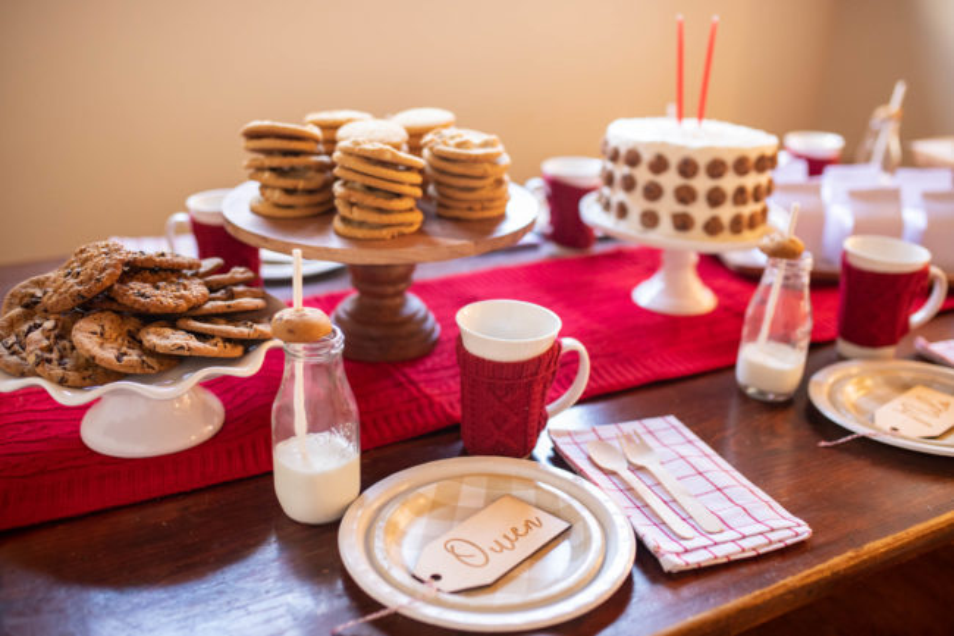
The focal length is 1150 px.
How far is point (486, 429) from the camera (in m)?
0.961
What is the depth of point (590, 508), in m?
0.892
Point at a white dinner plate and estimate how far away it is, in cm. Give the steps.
Pixel: (485, 486)
Edge pixels: (338, 536), (634, 551)
Apparent span = sqrt((634 - 338)^2 + (551 - 536)^2) = 296 px
Actual span ≈ 21.9 cm
Depth = focal length * actual span / apparent span = 1150 * 21.9 / 296 = 85.1 cm
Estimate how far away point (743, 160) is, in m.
1.265
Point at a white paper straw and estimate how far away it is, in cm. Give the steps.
Pixel: (298, 375)
Edge pixels: (295, 248), (310, 466)
Apparent span = sqrt((310 - 295)^2 + (466 - 248)^2) = 219 px
Actual span ≈ 16.5 cm
Depth = focal length * actual span / apparent span = 1150 * 16.5 / 219 = 86.6 cm
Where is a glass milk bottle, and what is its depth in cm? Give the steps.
Pixel: (316, 432)
Edge pixels: (314, 341), (316, 522)
Apparent span = sqrt((316 - 314)^2 + (522 - 341)^2) = 181 px
Actual span ≈ 13.8 cm
Depth = focal length * actual span / apparent span = 1150 * 13.8 / 181 = 87.7 cm
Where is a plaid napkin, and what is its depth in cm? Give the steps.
Pixel: (699, 481)
Edge pixels: (549, 431), (784, 545)
Apparent span = sqrt((784 - 549)^2 + (545 - 431)^2) = 261 px
Actual span ≈ 20.8 cm
Depth = focal length * actual span / apparent span = 1150 * 20.8 / 261 = 91.6 cm
